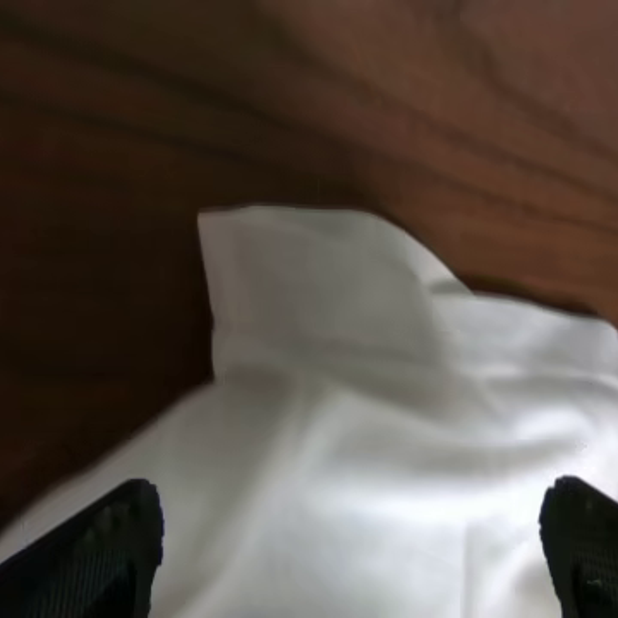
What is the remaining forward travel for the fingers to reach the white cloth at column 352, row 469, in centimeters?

~3.7 cm

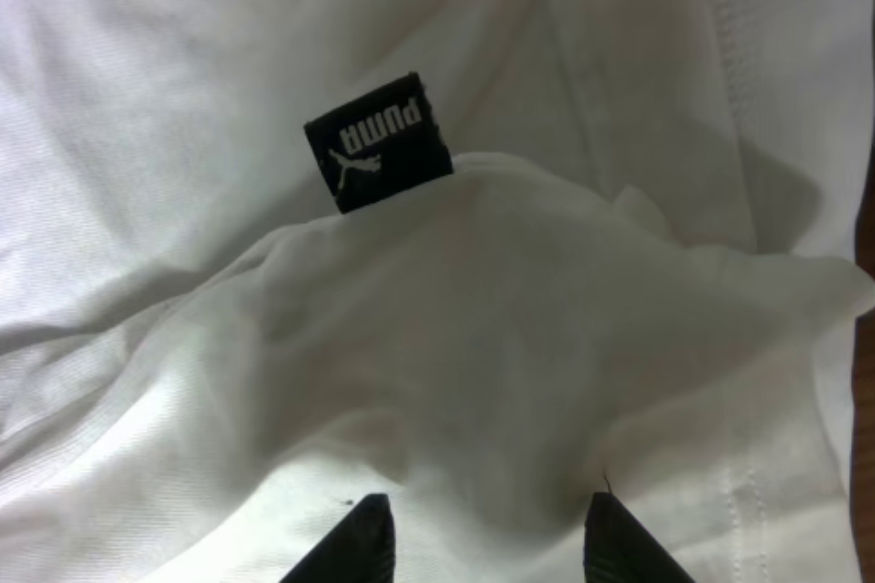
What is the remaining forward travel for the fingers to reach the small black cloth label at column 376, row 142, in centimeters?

~2.6 cm

